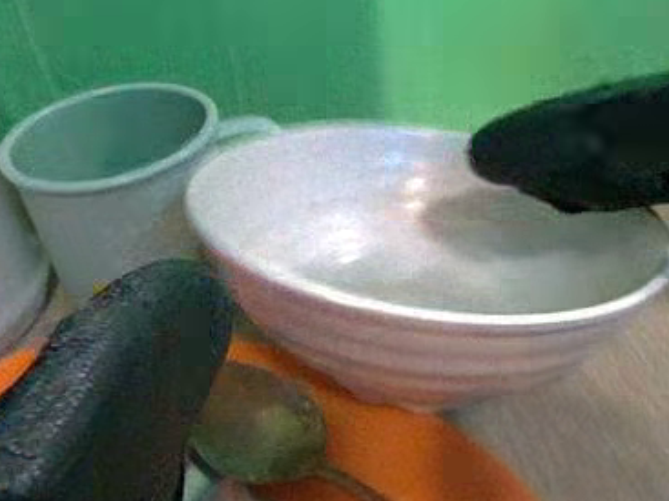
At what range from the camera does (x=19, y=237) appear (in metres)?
0.317

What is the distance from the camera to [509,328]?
0.175 m

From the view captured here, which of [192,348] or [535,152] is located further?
[535,152]

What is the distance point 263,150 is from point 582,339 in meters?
0.151

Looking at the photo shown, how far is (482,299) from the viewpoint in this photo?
0.925 feet

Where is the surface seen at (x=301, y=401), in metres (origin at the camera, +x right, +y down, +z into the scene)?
(-0.011, 0.054, 0.269)

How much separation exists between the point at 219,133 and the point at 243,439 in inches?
4.96

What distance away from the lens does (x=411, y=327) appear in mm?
179

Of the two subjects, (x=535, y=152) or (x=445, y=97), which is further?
(x=445, y=97)

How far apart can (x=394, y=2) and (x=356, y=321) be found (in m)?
0.228

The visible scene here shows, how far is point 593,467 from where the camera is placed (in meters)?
0.257

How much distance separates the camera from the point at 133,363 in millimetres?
73

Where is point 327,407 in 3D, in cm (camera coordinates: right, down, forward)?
(-0.2, 5.8, 27.5)

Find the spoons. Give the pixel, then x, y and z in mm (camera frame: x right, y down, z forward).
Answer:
(276,441), at (-19, 65, 254)

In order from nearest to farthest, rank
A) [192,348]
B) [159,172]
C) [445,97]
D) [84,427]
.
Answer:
[84,427]
[192,348]
[159,172]
[445,97]

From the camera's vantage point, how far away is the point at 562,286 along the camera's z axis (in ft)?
0.853

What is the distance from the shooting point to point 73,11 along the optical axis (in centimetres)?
33.2

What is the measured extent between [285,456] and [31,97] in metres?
0.210
